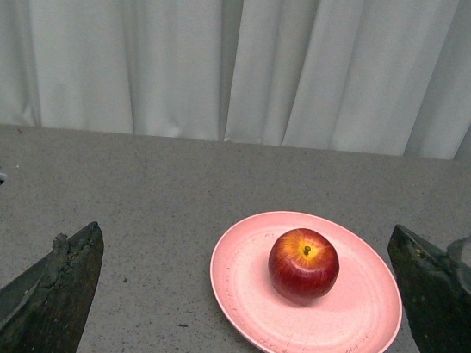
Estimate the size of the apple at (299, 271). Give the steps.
Real size ≈ 8.4 cm
Opposite edges: (287, 298), (319, 233)
Size in pixels = sqrt((319 - 287)^2 + (298 - 233)^2) = 72 px
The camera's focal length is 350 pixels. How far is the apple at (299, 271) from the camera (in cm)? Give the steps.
Depth = focal length * real size / size in pixels = 350 * 8.4 / 72 = 40.8 cm
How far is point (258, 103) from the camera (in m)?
0.703
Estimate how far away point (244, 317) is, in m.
0.385
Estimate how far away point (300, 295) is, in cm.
37.7
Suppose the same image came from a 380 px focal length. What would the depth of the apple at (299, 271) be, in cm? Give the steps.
Depth = focal length * real size / size in pixels = 380 * 8.4 / 72 = 44.3 cm
